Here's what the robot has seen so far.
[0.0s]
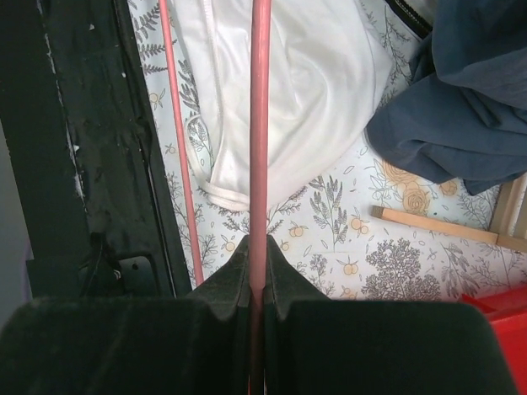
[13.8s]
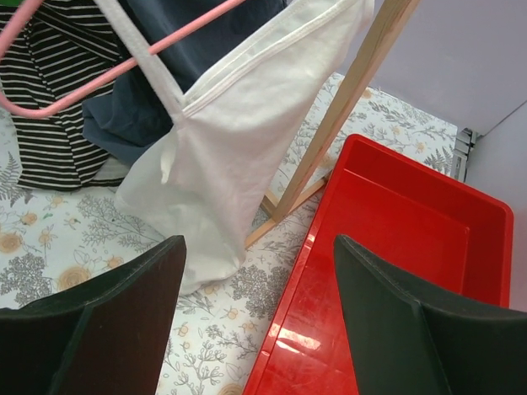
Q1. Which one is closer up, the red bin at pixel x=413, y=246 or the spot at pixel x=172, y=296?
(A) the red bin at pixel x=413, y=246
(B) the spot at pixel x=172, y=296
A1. (B)

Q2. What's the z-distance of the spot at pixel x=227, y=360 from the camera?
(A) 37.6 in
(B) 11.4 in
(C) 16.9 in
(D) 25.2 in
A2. (C)

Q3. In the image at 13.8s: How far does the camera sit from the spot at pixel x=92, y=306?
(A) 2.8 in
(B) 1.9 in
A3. (A)

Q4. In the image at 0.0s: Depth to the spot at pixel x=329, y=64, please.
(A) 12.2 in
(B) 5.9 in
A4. (A)

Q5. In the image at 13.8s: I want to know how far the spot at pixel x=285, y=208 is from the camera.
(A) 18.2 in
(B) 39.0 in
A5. (A)

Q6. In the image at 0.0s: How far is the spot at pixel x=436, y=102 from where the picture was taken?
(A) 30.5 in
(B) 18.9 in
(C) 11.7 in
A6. (C)

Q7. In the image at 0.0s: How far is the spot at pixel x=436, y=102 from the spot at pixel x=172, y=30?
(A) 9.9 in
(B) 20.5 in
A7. (A)

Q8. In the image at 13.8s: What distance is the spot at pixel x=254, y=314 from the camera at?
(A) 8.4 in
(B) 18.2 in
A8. (B)

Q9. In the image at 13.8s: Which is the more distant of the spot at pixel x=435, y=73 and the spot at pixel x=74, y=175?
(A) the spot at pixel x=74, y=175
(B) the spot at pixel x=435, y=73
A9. (B)

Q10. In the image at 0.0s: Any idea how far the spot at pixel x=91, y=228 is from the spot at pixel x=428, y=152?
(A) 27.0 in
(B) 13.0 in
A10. (B)

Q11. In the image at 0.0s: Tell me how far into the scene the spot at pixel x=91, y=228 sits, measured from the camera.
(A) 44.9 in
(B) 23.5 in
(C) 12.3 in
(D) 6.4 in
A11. (C)

